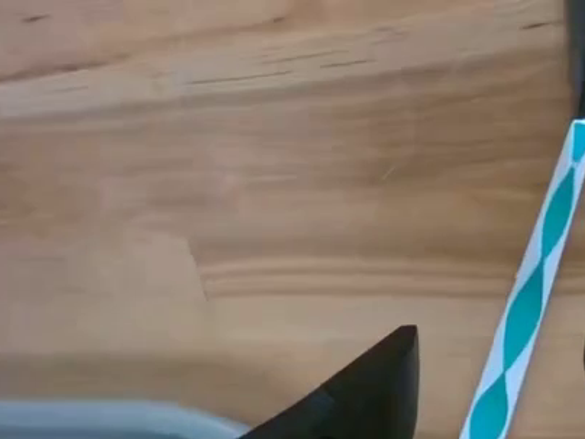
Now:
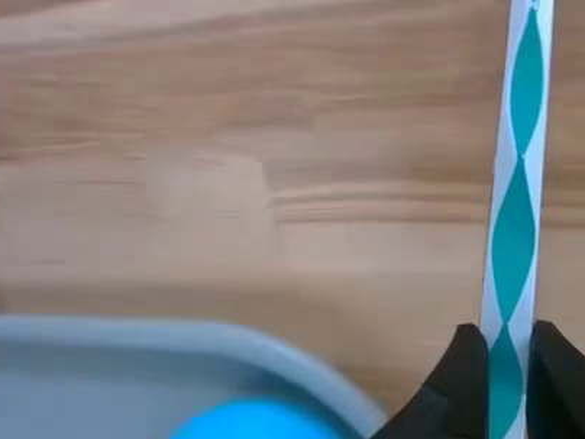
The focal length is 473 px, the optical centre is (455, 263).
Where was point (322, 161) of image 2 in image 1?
[247, 238]
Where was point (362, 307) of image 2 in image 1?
[299, 374]
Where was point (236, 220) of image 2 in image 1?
[164, 296]
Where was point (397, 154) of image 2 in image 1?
[322, 231]
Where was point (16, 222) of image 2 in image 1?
out of view
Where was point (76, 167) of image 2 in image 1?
out of view
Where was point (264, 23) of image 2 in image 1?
[178, 108]
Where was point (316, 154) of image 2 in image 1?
[241, 232]
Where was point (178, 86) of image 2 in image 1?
[92, 167]
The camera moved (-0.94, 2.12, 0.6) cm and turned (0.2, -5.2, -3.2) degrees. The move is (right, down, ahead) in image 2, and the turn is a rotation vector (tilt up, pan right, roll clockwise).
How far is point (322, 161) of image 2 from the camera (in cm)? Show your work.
Same point in image 1: (247, 238)
Lens distortion: small
Corrected for the turn = (247, 238) rotated by (-0.2, 5.2, 3.2) degrees = (298, 230)
Disparity in y = 230 - 161 = 69 px
Pixels from centre = 230 - 263 = -33 px
Depth = (focal length × move down - pixels from centre × move ahead) / disparity = (473 × 2.12 - (-33) × 0.6) / 69 = (1002.76 - (-19.8)) / 69 = 1022.56 / 69 = 14.8 cm
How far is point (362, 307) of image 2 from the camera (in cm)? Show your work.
Same point in image 1: (299, 374)
Lens distortion: small
Corrected for the turn = (299, 374) rotated by (-0.2, 5.2, 3.2) degrees = (339, 365)
Disparity in y = 365 - 307 = 58 px
Pixels from centre = 365 - 263 = 102 px
Depth = (focal length × move down - pixels from centre × move ahead) / disparity = (473 × 2.12 - 102 × 0.6) / 58 = (1002.76 - 61.2) / 58 = 941.56 / 58 = 16.2 cm
